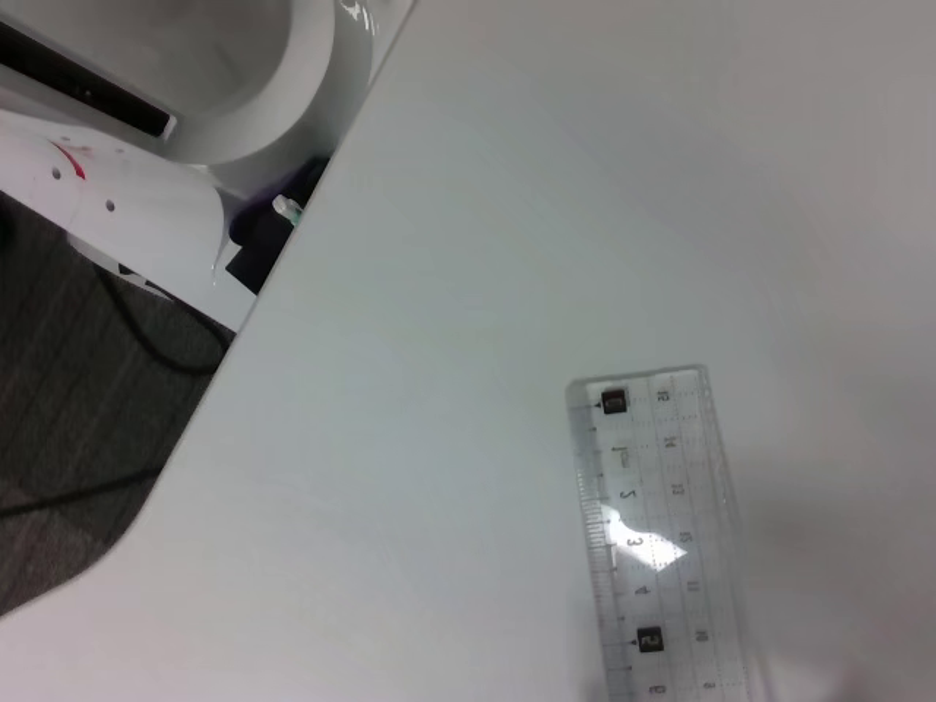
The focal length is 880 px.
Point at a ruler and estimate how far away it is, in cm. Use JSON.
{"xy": [654, 490], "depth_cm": 19.3}
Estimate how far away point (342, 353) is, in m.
0.205
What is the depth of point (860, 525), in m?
0.186
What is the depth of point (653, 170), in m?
0.194
